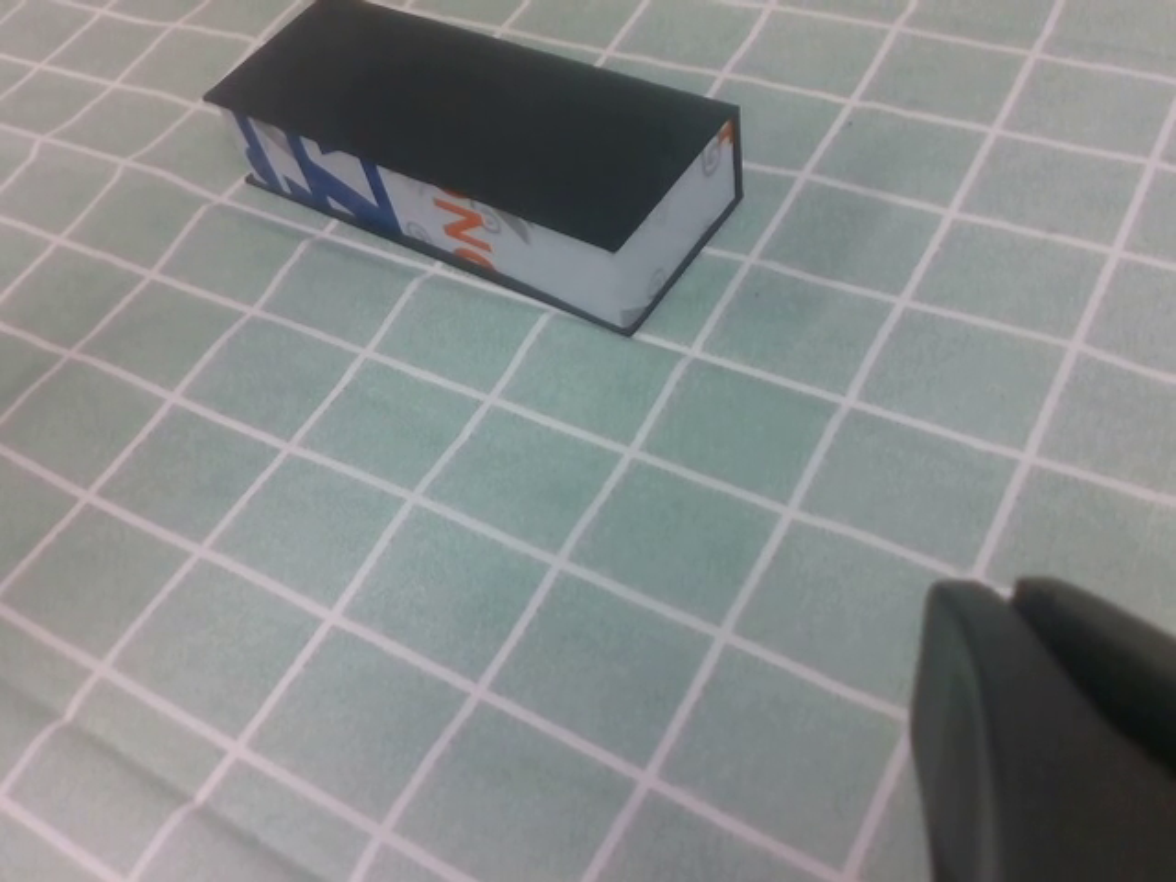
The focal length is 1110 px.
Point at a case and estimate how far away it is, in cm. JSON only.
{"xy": [487, 147], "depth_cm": 35.3}
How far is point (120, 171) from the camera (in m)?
0.44
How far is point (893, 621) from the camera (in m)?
0.28
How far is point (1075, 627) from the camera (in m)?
0.10
